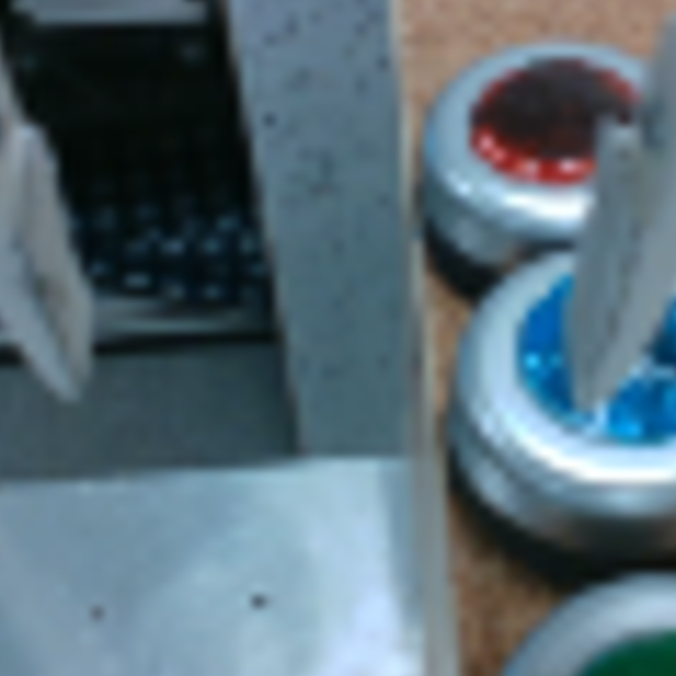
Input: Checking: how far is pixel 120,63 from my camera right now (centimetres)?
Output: approx. 166.1 centimetres
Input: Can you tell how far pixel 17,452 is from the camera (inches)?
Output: approx. 73.3 inches
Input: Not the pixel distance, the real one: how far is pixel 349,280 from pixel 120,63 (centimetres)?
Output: approx. 51.2 centimetres
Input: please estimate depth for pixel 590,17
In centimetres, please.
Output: approx. 38.3 centimetres
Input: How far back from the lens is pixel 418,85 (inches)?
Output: approx. 14.5 inches
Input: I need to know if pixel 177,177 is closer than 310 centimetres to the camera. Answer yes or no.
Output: yes
